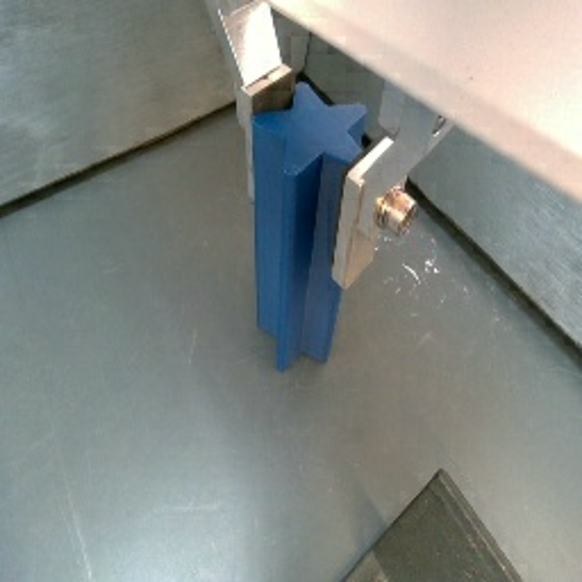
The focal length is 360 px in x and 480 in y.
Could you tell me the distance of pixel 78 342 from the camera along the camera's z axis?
0.20 m

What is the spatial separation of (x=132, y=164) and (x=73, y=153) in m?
0.04

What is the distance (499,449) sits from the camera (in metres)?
0.18

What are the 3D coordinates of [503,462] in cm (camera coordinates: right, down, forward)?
(11.0, 6.3, 17.6)

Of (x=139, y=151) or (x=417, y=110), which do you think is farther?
(x=139, y=151)

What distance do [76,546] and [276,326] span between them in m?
0.11

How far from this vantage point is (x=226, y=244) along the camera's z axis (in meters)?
0.23

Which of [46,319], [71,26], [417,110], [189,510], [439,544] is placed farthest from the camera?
[71,26]

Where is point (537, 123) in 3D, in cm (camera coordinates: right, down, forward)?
(4.1, -2.0, 5.6)

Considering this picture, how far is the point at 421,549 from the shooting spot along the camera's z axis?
13.8cm

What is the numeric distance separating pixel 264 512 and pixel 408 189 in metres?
0.20

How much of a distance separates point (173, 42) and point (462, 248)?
23.8 cm

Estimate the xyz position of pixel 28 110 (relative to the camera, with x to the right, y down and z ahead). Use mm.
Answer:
(-169, -91, 232)

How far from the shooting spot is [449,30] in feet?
0.21

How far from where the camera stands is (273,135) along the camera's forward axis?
0.12 metres

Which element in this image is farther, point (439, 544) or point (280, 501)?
point (280, 501)

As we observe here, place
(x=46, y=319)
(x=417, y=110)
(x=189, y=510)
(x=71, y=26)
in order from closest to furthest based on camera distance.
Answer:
1. (x=417, y=110)
2. (x=189, y=510)
3. (x=46, y=319)
4. (x=71, y=26)

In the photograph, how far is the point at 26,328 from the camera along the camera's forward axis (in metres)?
0.20

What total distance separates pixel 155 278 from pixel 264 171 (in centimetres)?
11.5

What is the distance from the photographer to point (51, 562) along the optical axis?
0.486 feet

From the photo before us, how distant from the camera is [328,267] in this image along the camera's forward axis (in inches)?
5.77

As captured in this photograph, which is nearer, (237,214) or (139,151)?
(237,214)

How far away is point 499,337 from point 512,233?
0.05 metres
